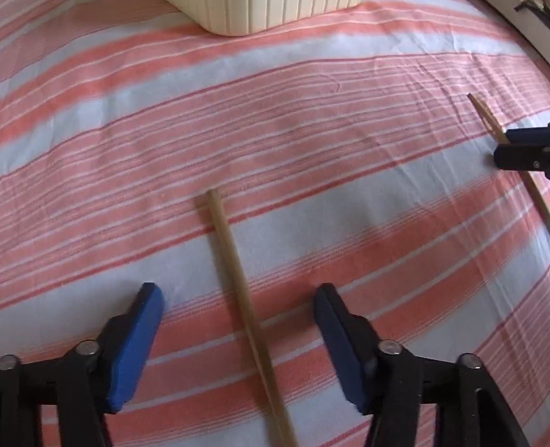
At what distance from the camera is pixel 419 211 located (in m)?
0.142

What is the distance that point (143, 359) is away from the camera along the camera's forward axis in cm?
8.6

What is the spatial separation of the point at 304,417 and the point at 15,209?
0.182m

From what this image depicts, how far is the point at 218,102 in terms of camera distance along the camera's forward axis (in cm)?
15.3

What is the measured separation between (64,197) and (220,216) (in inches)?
3.31

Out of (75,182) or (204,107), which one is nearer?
(75,182)

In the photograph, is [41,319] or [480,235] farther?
[480,235]

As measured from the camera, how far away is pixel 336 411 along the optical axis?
0.107 metres

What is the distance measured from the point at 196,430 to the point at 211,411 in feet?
0.038

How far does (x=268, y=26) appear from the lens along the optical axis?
0.592 ft

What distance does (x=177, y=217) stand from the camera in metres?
0.129

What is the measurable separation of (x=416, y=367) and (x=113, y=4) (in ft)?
1.074

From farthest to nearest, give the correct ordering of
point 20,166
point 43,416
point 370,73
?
point 370,73 → point 20,166 → point 43,416

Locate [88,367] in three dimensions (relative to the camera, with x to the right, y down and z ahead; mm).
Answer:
(-47, 39, 60)

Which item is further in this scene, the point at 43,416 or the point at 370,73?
the point at 370,73

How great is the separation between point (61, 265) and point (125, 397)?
8.3cm

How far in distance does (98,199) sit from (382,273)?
0.141 meters

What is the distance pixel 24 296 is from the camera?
105 mm

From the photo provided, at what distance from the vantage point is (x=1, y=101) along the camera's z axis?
140 millimetres

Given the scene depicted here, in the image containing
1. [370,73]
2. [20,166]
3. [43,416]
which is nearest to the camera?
[43,416]

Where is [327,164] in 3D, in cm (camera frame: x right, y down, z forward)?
(2.7, -2.9, 14.6)

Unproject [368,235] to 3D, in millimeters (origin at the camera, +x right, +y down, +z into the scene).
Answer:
(44, 6, 135)

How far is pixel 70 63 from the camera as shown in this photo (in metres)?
0.155
